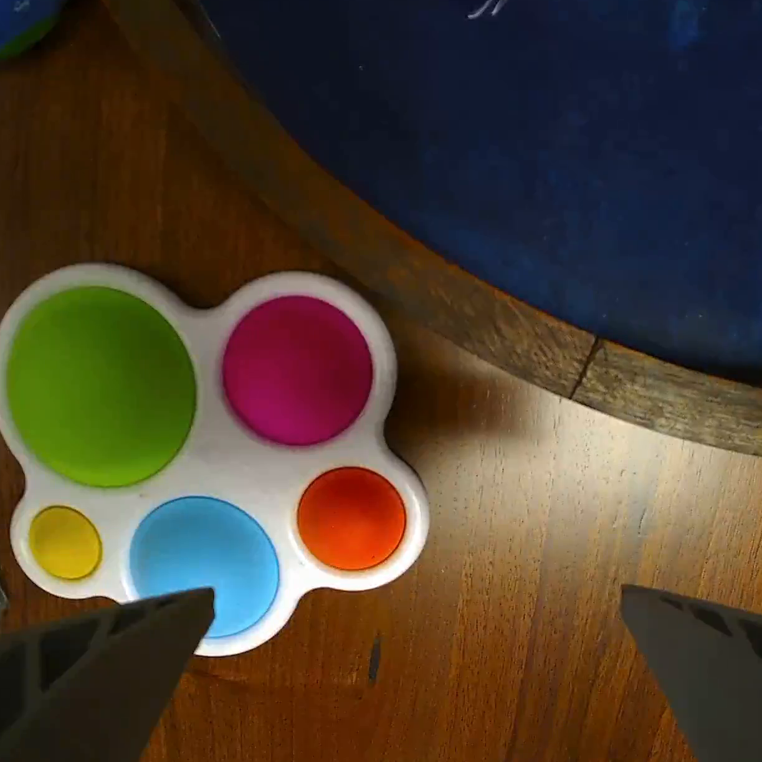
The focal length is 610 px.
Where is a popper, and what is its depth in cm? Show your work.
Location: (201, 450)
Opposite edges: (187, 304), (238, 654)
Size in the image = sqrt((238 - 187)^2 + (654 - 304)^2) = 354 px
Actual size ≈ 11.1 cm
Distance = focal length * actual size / size in the image = 610 * 11.1 / 354 = 19.1 cm
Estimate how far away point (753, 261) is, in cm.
16.3
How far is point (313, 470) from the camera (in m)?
0.180
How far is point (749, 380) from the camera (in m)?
0.169
